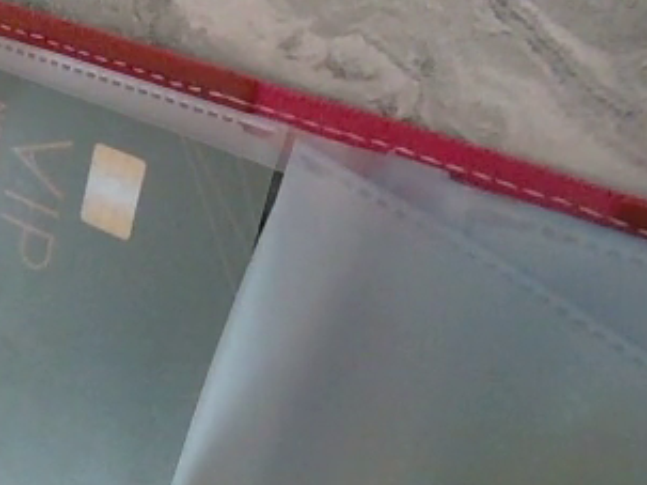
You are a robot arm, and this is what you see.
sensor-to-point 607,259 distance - 9 centimeters
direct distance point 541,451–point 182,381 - 5 centimeters
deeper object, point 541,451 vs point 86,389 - point 86,389
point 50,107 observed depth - 11 centimeters
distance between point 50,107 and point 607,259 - 7 centimeters
